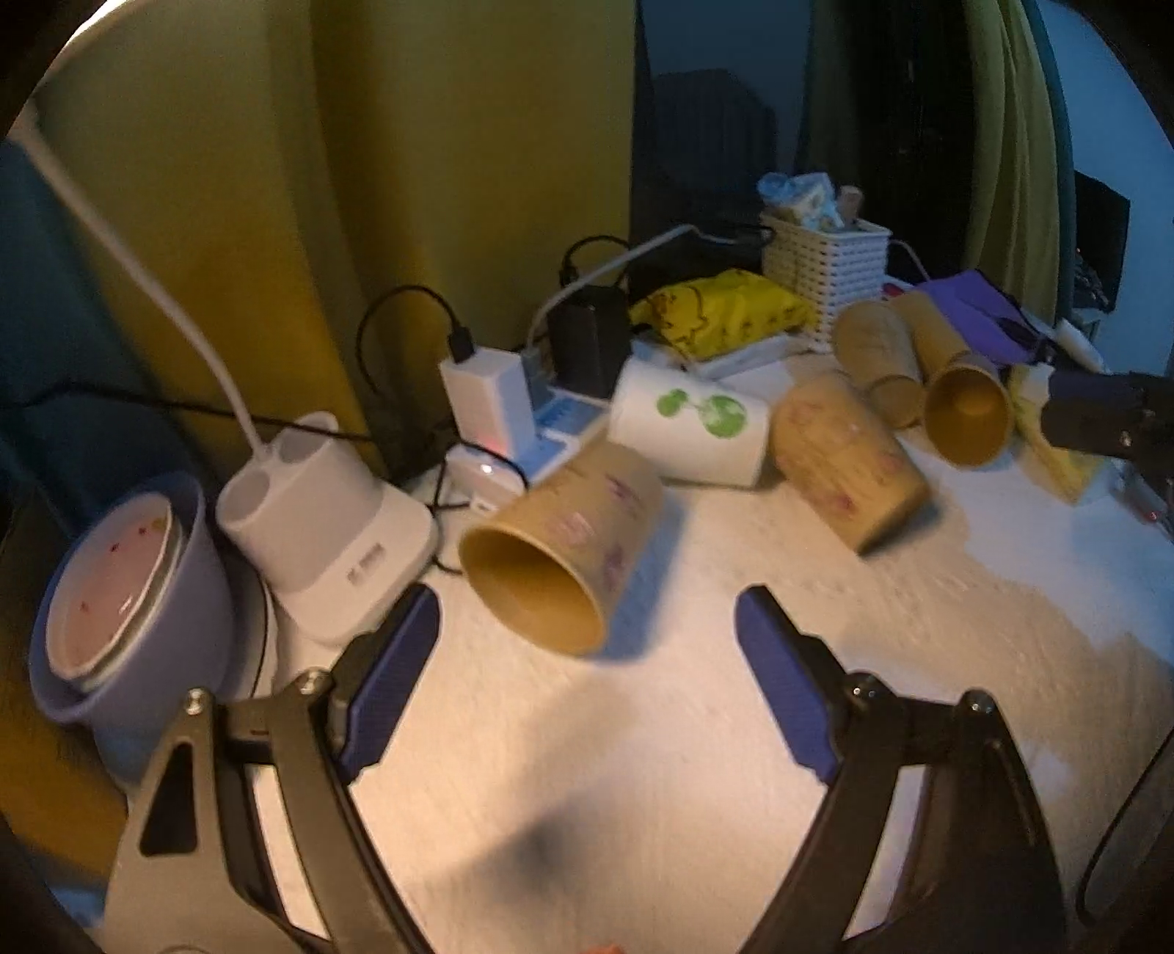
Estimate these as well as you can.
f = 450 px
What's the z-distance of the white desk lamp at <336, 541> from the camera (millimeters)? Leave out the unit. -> 223
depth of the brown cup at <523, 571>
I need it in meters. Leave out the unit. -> 0.206
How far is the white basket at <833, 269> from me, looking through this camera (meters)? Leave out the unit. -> 0.300
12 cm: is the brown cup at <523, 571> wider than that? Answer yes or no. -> No.
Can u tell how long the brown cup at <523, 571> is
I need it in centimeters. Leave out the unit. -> 9.4
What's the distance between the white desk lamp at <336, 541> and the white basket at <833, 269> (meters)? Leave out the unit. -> 0.409
